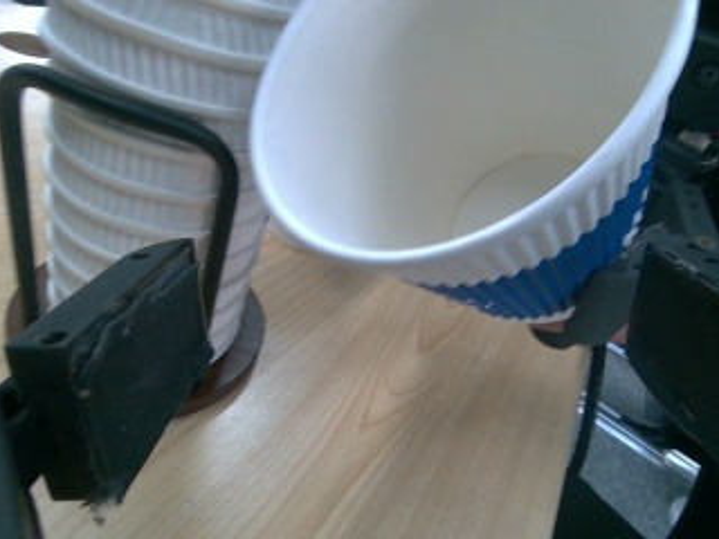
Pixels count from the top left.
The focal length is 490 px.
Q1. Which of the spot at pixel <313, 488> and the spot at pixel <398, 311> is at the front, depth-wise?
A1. spot at pixel <313, 488>

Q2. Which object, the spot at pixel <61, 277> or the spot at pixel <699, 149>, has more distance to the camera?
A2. spot at pixel <61, 277>

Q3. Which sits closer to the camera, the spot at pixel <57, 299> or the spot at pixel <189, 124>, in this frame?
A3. spot at pixel <189, 124>

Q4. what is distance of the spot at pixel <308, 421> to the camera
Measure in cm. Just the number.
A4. 23.0

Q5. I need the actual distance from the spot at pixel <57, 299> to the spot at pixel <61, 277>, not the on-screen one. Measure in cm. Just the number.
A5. 1.6

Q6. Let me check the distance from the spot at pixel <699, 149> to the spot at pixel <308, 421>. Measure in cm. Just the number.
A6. 19.2

